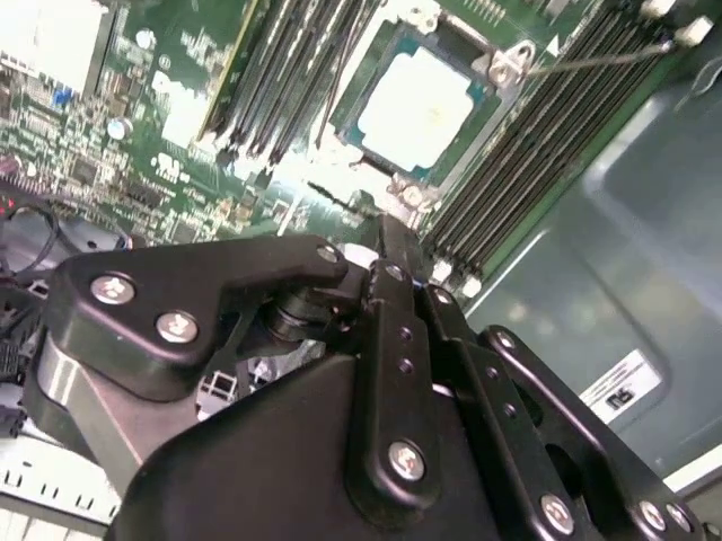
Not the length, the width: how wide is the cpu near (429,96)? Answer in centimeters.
4.4 cm
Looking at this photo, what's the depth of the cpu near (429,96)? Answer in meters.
0.206 m
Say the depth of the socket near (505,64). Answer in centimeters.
20.0 cm
